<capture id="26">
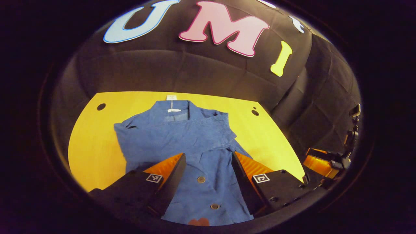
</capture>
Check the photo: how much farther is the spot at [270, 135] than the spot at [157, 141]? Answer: 6.9 in
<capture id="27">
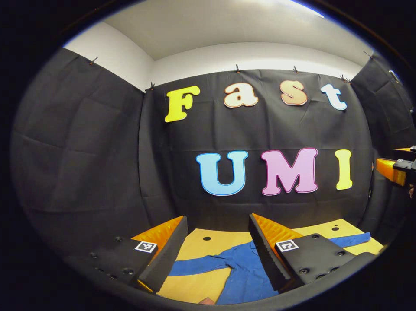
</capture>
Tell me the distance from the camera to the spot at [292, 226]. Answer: 26.8 in
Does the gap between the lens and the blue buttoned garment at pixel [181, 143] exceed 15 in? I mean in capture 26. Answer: No
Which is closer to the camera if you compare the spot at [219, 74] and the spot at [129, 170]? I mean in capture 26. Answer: The spot at [129, 170]
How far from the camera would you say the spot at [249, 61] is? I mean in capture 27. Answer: 38.9 in
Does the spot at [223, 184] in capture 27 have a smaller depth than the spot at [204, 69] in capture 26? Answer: No
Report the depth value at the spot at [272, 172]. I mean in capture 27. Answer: 30.4 in
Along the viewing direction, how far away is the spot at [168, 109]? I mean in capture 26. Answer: 15.8 in
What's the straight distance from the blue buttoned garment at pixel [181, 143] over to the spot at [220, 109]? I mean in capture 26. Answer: 11.2 in
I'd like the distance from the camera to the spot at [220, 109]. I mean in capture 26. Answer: 19.7 in
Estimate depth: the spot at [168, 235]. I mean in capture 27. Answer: 3.8 in
